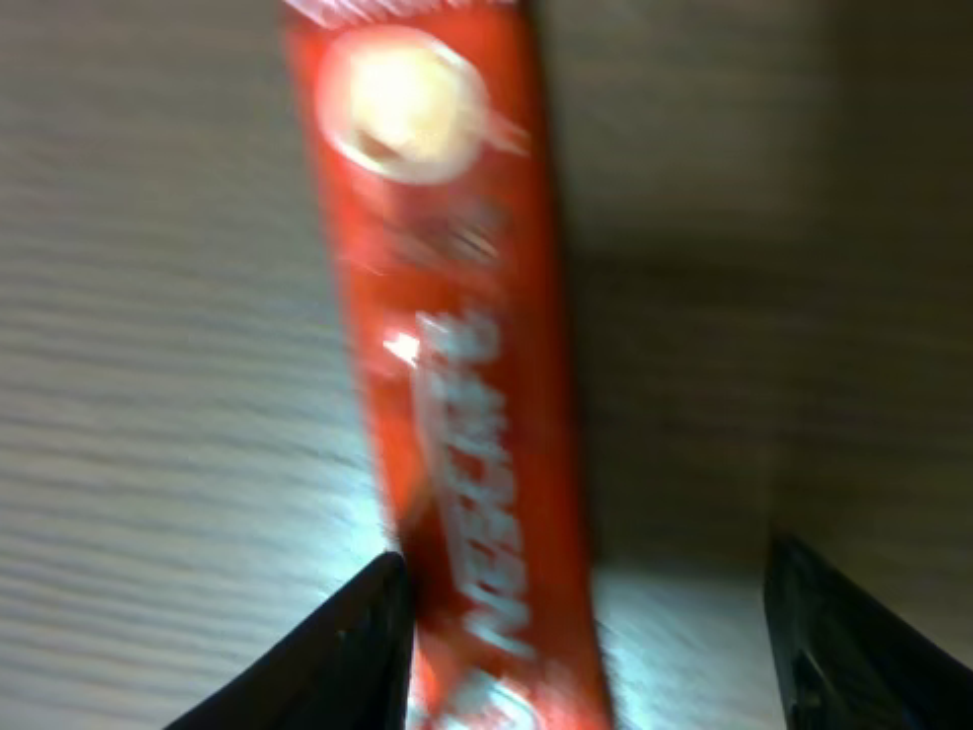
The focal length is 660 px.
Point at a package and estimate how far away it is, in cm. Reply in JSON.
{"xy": [418, 78], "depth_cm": 8.0}
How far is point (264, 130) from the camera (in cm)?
9.3
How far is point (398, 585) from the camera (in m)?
0.090
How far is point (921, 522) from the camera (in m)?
0.094
